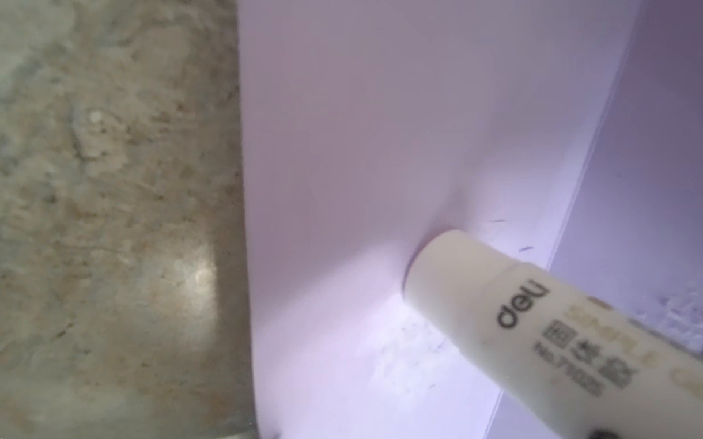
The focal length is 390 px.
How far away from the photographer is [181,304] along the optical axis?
0.07 metres

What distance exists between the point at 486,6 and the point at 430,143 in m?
0.02

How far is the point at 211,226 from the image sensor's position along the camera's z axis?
0.07 m

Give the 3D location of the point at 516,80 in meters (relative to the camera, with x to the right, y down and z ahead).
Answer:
(0.032, -0.027, 0.094)

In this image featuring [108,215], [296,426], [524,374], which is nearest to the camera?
[108,215]

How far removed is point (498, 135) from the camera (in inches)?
3.86

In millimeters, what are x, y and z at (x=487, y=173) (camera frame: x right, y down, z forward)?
(30, -10, 102)

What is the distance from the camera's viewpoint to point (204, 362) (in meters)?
0.08

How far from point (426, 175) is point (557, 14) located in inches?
1.49

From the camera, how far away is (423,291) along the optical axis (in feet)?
0.33

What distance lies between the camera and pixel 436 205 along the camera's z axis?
0.322 feet

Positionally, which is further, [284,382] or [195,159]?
[284,382]

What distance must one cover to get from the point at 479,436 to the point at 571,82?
0.428 ft

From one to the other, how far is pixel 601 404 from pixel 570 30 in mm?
69

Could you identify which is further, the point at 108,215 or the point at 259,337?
the point at 259,337

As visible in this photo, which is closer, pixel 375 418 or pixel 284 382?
pixel 284 382

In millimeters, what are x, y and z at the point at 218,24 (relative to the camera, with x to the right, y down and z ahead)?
(-21, -28, 58)

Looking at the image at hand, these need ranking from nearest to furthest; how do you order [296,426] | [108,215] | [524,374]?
[108,215]
[524,374]
[296,426]

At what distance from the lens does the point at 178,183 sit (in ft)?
0.21

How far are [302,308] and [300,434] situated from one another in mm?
40

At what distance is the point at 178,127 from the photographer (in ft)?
0.20

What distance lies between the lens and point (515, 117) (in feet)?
0.32

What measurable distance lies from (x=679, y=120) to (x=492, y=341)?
6.6cm
